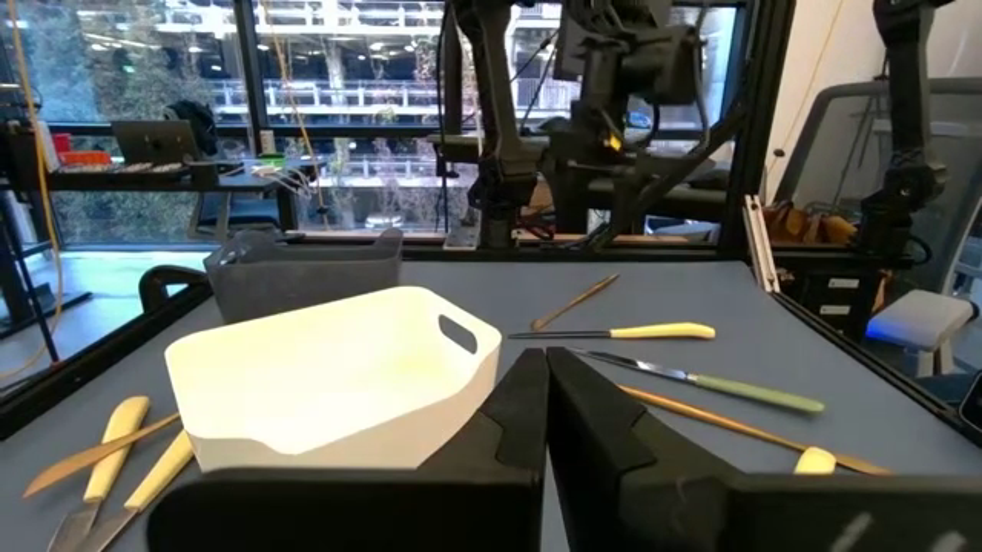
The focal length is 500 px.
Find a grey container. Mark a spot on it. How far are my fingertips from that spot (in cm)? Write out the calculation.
Where the fingertips would meet: at (541, 369), depth ≈ 11.0 cm
Grey container: at (270, 276), depth ≈ 50.2 cm
Forward = object depth - fingertip depth = 50.2 - 11.0 = 39.2 cm
Right of the fingertips ≈ -23.8 cm
Down from the fingertips ≈ -2.4 cm
Straight-line distance = √(forward² + right² + down²) = √(39.2² + (-23.8)² + (-2.4)²) = 45.9 cm
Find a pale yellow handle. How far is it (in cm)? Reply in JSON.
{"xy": [131, 411], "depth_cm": 37.3}
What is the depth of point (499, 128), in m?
0.712
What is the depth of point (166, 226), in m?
3.337
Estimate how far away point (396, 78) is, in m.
2.976
